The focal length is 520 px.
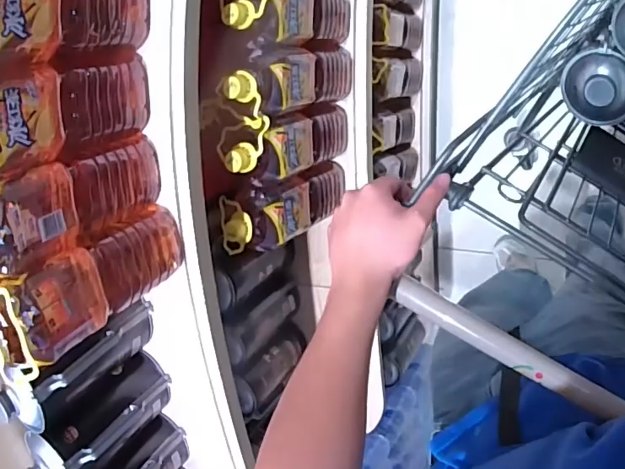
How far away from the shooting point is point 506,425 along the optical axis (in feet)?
1.61

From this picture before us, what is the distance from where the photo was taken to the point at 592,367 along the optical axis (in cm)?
49.4

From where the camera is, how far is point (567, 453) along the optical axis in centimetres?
30.5

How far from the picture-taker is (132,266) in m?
0.56

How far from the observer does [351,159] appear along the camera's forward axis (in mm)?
957

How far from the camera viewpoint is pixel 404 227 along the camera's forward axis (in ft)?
1.46

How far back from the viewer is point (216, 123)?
3.218ft

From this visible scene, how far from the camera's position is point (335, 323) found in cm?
42.2
